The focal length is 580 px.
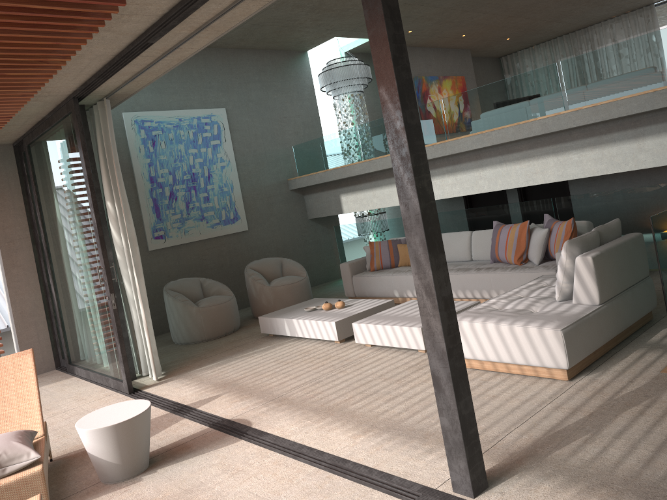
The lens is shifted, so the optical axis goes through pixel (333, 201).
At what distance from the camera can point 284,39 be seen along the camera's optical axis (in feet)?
32.1

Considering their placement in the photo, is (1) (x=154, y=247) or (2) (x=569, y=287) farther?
(1) (x=154, y=247)

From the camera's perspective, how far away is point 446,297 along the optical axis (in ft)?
8.96

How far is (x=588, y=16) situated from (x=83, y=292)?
1132cm

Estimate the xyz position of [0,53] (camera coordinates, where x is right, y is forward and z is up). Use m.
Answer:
(-2.05, 3.54, 0.91)

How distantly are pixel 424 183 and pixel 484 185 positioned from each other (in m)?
5.04

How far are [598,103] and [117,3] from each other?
4877mm

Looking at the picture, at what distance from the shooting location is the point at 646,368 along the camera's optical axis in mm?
3837

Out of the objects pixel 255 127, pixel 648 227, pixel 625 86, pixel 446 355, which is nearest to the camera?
pixel 446 355

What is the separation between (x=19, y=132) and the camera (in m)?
6.84

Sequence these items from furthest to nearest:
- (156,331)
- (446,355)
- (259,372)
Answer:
(156,331), (259,372), (446,355)

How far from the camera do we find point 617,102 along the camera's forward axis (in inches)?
231

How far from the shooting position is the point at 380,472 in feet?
10.2

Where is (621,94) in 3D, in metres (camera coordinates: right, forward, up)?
(3.01, 6.02, 1.13)

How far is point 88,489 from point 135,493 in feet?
1.31

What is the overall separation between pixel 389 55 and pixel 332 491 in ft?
7.42

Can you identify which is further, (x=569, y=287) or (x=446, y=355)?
(x=569, y=287)

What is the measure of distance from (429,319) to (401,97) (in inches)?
41.8

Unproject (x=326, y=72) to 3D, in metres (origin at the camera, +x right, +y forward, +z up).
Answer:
(-0.14, 10.53, 2.36)

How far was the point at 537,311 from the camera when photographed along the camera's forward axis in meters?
4.38

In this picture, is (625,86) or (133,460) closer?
(133,460)

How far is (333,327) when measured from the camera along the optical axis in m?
5.92

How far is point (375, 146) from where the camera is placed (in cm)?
877
